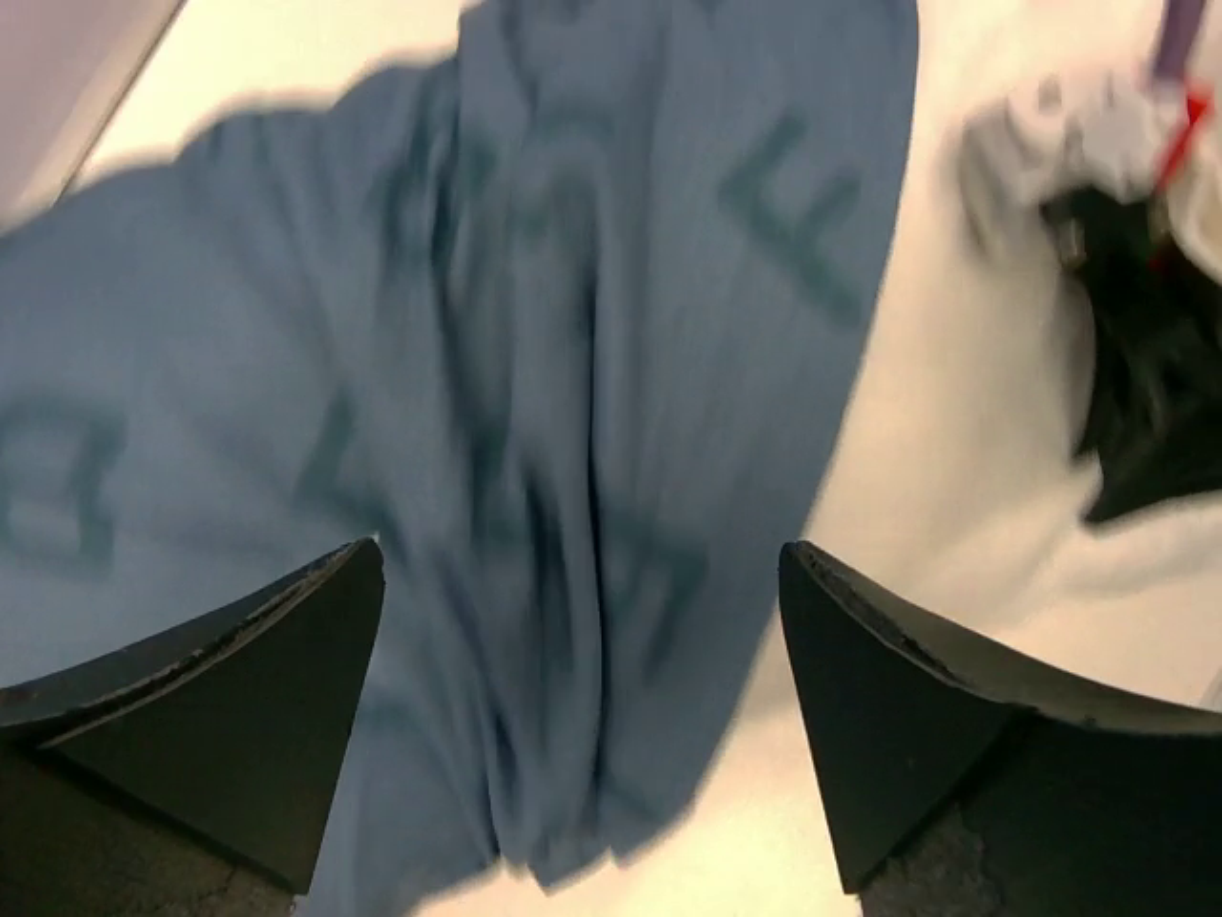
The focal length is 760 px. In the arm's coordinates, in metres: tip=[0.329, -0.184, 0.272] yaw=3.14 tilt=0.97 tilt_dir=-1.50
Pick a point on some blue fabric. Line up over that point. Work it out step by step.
Blue fabric: pixel (516, 314)
Spot straight below the gripper: (628, 544)
Offset right in the picture: about -0.027 m
Offset up in the picture: about 0.061 m
Picture right, in the arm's axes = (cos(yaw), sin(yaw)) = (cos(3.14), sin(3.14)) = (-1.000, 0.002)
Picture up, in the arm's axes = (-sin(yaw), cos(yaw)) = (-0.002, -1.000)
Move = offset right * picture right + offset up * picture up = -0.027 * (-1.000, 0.002) + 0.061 * (-0.002, -1.000) = (0.027, -0.061) m
New position = tip + move = (0.329, -0.184) + (0.027, -0.061) = (0.356, -0.245) m
Distance to move = sqrt(0.027^2 + (-0.061)^2) = 0.067 m
Already lined up (within 0.02 m)? 0.067 >= 0.02, so no
